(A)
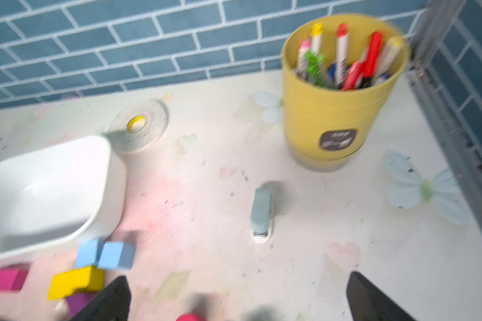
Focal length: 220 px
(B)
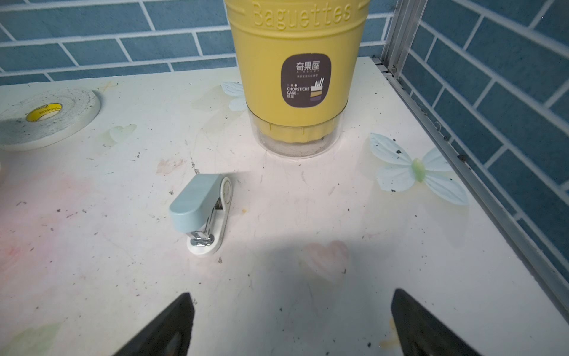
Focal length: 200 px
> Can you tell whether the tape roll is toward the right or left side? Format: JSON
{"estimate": "left"}
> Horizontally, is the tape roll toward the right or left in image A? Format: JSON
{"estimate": "left"}
